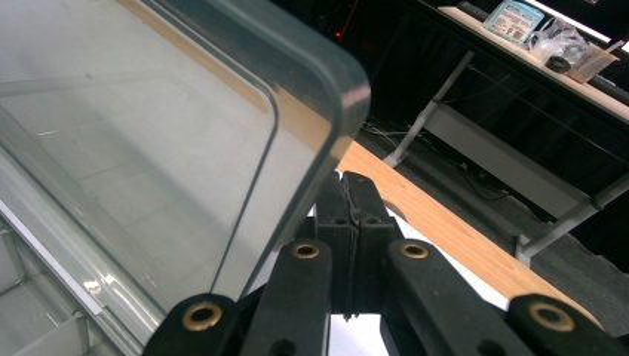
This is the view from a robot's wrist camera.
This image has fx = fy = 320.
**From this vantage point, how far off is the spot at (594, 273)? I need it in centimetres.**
approx. 172.6 centimetres

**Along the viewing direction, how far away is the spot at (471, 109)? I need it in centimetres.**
approx. 160.8 centimetres

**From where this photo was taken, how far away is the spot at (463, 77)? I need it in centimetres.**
approx. 145.0 centimetres

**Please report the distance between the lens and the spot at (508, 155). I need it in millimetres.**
approx. 1481 millimetres

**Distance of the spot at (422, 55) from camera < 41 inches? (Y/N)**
N

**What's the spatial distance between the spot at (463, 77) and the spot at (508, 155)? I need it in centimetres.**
approx. 41.2 centimetres

